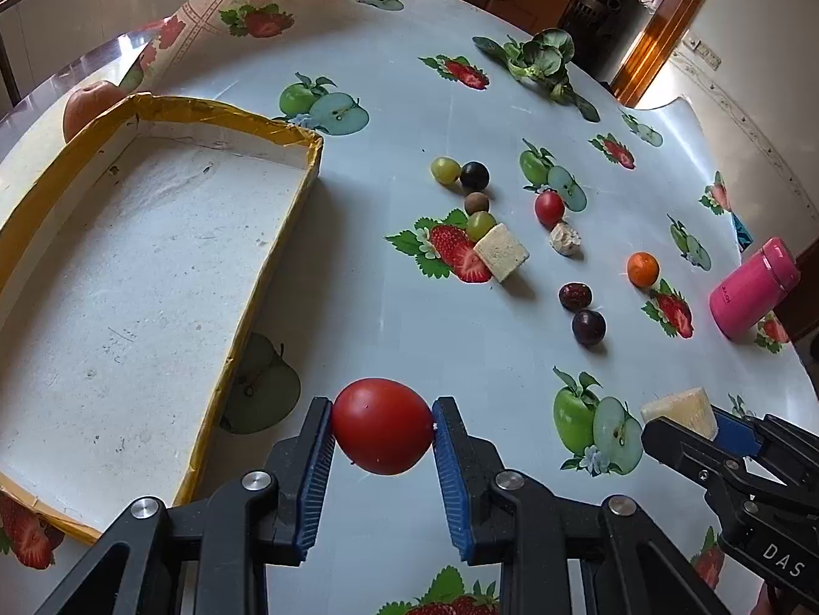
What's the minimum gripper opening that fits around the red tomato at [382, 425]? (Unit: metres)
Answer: Around 0.032 m
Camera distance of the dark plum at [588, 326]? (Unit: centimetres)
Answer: Around 26.0 cm
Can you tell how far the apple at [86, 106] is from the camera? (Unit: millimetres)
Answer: Around 214 mm
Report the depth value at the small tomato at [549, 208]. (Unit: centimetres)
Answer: Around 32.3 cm
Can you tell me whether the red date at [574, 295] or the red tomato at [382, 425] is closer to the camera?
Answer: The red tomato
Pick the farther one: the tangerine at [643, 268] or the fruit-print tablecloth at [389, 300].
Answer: The tangerine
